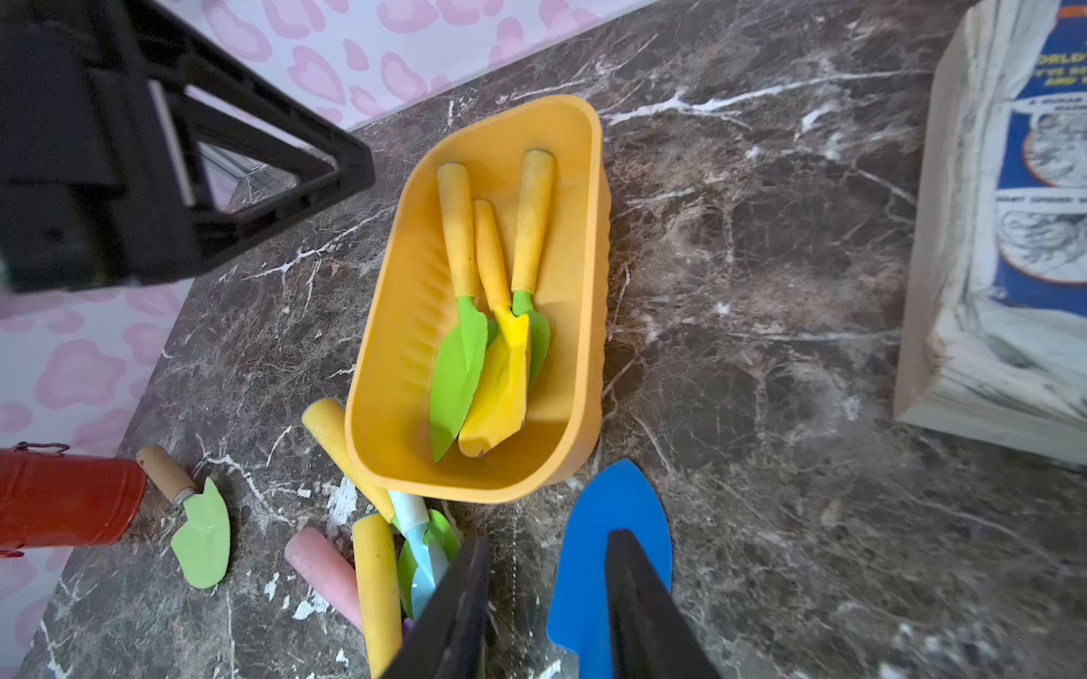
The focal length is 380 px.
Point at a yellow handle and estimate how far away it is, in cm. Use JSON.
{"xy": [538, 166], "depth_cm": 28.3}
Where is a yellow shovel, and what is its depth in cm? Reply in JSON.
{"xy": [496, 413], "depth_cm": 24.0}
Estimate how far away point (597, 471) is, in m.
0.229
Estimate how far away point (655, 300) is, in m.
0.249
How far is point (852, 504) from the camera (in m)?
0.174
